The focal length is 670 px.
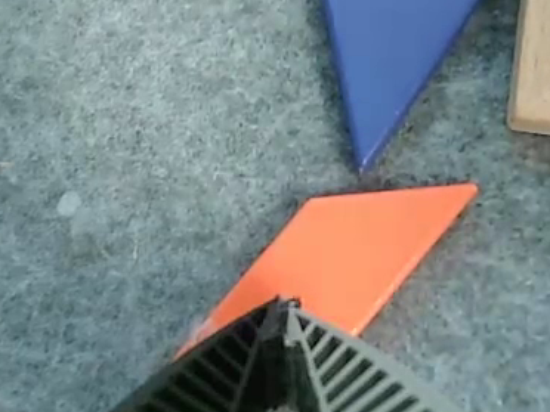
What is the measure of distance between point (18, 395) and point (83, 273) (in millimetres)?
29

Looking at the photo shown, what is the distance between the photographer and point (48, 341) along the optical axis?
0.484 ft

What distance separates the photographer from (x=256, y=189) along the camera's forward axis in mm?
146

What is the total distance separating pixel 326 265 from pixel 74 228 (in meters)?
0.058

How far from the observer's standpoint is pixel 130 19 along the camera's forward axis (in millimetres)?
159

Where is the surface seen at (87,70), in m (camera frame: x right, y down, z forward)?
(-0.043, -0.031, 0.158)

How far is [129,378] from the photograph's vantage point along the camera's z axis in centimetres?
14.3

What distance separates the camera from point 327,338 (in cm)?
11.0

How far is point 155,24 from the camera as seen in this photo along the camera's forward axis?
6.19 inches

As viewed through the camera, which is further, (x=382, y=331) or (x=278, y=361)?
(x=382, y=331)

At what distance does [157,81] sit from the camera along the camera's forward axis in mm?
155

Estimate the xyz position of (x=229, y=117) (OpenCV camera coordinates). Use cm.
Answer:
(-1.0, -2.0, 15.0)

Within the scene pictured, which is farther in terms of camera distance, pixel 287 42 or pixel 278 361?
pixel 287 42

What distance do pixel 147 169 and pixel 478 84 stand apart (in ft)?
0.246

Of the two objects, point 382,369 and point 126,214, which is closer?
point 382,369

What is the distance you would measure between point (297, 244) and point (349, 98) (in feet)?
0.106

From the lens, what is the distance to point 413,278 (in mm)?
137

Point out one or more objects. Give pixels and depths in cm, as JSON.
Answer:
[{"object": "grey carpet", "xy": [25, 90], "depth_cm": 16.0}, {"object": "dark-blue triangle", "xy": [405, 6], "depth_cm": 13.9}]
